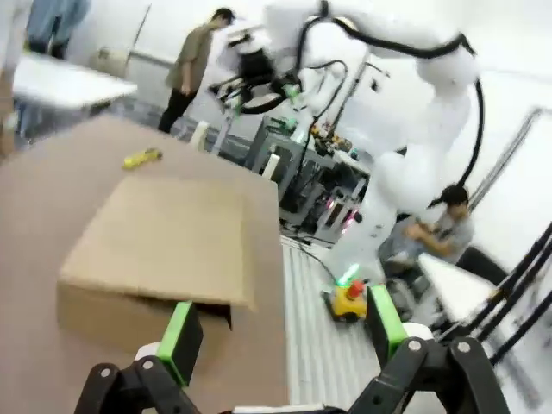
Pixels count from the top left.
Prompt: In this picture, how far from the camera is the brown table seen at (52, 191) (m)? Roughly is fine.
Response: The camera is 0.44 m from the brown table seen at (52, 191).

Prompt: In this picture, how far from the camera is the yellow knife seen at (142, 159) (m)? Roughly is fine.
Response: The camera is 0.68 m from the yellow knife seen at (142, 159).

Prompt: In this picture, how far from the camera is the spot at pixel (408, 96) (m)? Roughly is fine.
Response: The camera is 3.34 m from the spot at pixel (408, 96).

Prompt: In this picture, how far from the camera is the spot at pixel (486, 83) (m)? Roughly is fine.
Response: The camera is 2.75 m from the spot at pixel (486, 83).

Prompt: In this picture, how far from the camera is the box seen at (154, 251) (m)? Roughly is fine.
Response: The camera is 0.31 m from the box seen at (154, 251).

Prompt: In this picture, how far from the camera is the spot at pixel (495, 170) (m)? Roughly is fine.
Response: The camera is 2.39 m from the spot at pixel (495, 170).

